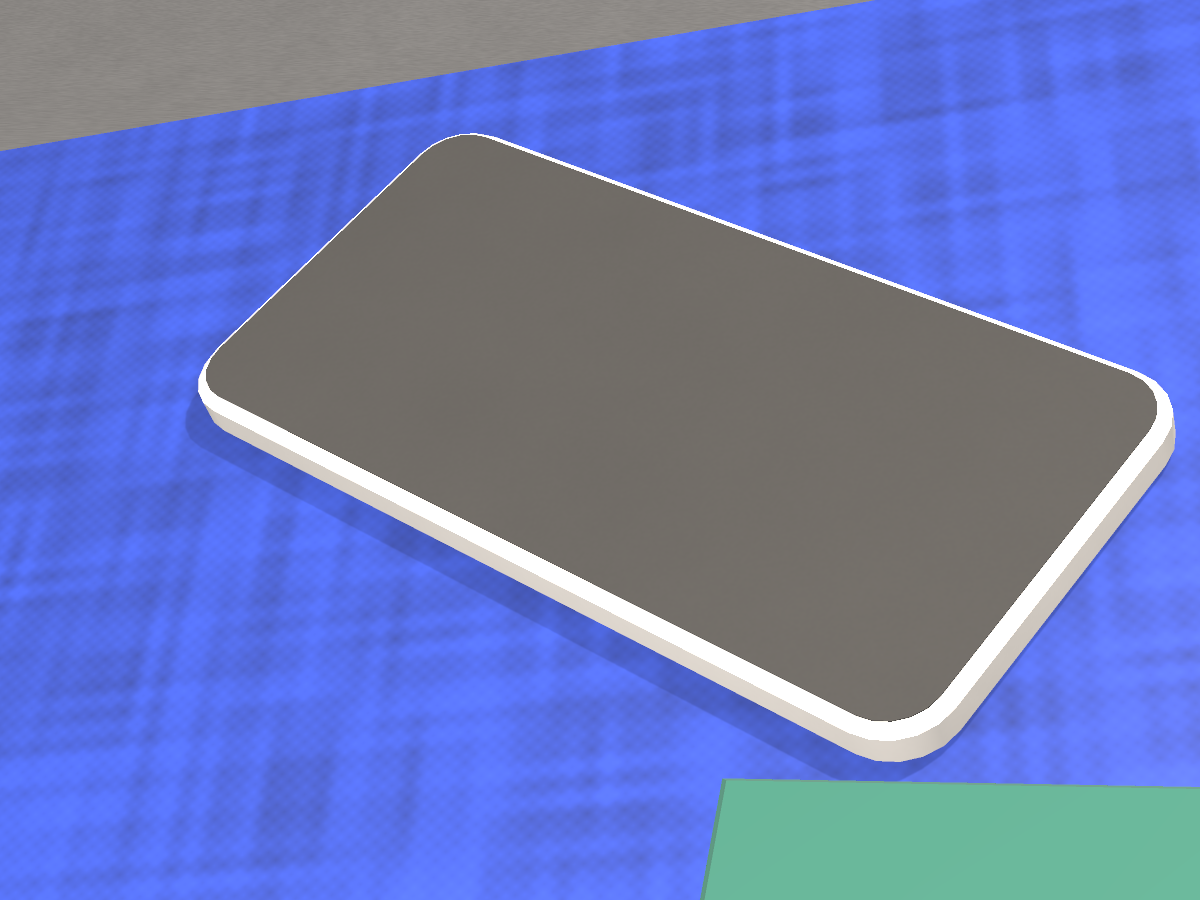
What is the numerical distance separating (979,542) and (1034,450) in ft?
0.059

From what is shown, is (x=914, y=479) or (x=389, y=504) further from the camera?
(x=389, y=504)

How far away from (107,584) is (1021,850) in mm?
166

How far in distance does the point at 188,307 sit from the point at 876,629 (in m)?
0.157

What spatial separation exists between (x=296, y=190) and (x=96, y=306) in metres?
0.042

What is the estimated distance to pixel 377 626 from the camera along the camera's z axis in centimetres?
36.2

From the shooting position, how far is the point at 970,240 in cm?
38.5

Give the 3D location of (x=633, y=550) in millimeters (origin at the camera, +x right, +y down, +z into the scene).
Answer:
(5, 15, 348)

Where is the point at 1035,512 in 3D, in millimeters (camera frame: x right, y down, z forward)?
(61, 9, 333)

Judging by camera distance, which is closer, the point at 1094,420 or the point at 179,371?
the point at 1094,420

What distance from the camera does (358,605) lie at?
0.366 metres

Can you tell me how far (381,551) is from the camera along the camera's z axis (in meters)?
0.372

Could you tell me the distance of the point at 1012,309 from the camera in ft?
1.220

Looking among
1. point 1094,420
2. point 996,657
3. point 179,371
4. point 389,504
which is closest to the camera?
point 996,657

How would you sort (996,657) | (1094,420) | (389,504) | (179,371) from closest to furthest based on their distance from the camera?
(996,657) → (1094,420) → (389,504) → (179,371)

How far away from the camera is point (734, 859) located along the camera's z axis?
293 mm

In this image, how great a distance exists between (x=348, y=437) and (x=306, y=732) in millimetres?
52

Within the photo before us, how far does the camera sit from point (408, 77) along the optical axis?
6.362ft

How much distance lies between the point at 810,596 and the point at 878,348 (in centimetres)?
4.8

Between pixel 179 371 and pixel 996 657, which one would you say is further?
pixel 179 371

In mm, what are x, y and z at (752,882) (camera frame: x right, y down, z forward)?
(19, 53, 290)

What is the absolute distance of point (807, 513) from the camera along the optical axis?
1.128 feet

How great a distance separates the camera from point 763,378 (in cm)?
36.4
